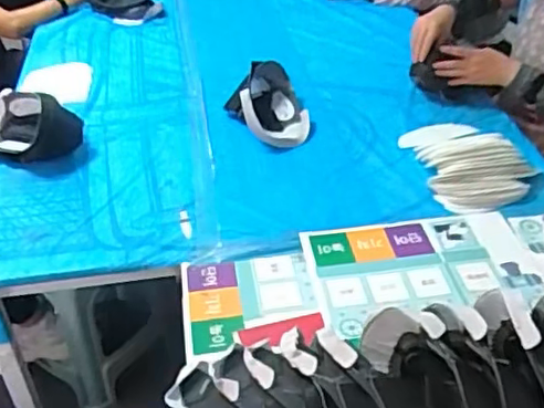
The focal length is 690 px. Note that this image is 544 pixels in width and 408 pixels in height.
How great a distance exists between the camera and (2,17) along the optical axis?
6.890 feet

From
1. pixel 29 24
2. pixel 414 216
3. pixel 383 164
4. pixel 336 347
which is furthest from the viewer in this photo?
pixel 29 24

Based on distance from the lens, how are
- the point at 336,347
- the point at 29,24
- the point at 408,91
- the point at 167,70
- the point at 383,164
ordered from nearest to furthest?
the point at 336,347 < the point at 383,164 < the point at 408,91 < the point at 167,70 < the point at 29,24

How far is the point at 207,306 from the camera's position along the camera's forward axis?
46.33 inches

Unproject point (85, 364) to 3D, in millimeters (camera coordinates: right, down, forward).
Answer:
(-509, 438, 1867)

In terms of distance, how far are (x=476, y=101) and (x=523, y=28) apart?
32.0cm

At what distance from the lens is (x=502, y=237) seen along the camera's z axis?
1.286 metres

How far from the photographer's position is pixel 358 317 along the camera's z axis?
1.159 metres

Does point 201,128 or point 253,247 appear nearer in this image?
point 253,247

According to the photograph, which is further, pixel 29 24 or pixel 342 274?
pixel 29 24

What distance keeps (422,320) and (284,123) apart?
31.55 inches

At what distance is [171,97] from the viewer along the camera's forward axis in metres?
1.813

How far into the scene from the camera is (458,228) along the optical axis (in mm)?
1299

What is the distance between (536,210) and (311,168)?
1.580 ft

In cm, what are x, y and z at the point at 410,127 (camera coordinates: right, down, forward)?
(32.8, -18.1, 163.3)

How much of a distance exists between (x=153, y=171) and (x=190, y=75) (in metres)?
0.471

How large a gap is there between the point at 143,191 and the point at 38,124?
31.7 centimetres

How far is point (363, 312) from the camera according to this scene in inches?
45.64

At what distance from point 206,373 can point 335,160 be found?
71.2 cm

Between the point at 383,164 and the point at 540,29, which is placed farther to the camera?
the point at 540,29

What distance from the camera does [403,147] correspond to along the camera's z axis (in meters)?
1.560

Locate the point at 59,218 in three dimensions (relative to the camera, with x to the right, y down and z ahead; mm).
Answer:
(-434, 29, 1390)

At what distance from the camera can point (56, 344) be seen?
1855mm
